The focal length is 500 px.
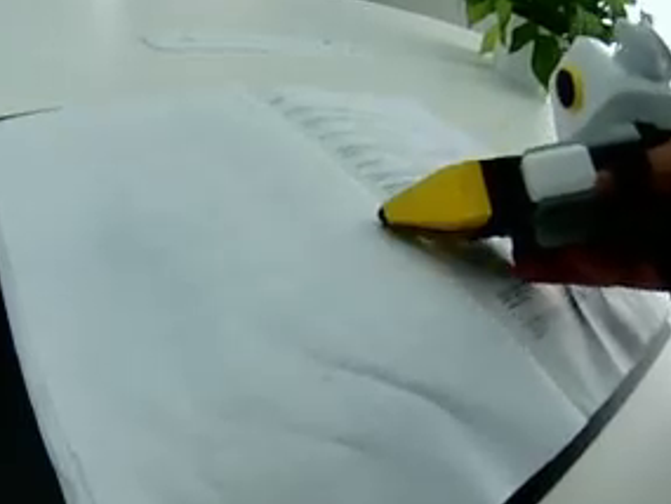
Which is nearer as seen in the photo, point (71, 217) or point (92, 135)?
point (71, 217)

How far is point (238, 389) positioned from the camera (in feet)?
0.493

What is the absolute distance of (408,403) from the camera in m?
0.166

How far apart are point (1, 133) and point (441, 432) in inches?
10.82

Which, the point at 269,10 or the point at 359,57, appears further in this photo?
the point at 269,10

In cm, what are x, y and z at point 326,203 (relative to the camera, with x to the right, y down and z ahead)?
(-0.4, -2.5, 25.3)

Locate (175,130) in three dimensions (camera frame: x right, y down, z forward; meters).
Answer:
(-0.091, -0.073, 0.276)

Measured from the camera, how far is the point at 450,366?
0.186 m

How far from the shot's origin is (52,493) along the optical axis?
0.104m

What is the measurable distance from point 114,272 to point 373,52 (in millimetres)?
565

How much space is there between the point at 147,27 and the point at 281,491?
51.2 cm

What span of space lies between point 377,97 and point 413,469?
1.175 ft

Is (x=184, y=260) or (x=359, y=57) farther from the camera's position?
(x=359, y=57)

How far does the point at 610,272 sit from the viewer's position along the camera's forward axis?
0.225m

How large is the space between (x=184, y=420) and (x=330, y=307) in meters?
0.076

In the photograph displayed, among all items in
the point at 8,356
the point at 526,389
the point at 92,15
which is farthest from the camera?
the point at 92,15

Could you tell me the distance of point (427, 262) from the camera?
23.7 cm

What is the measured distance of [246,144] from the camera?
280 mm

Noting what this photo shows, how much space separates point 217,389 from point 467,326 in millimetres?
113

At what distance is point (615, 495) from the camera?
0.564ft

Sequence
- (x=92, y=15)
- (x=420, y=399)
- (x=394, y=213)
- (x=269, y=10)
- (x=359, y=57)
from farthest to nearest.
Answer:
1. (x=269, y=10)
2. (x=359, y=57)
3. (x=92, y=15)
4. (x=394, y=213)
5. (x=420, y=399)

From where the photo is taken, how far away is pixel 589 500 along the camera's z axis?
0.166 meters

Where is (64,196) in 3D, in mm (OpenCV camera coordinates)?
(-122, -29, 203)
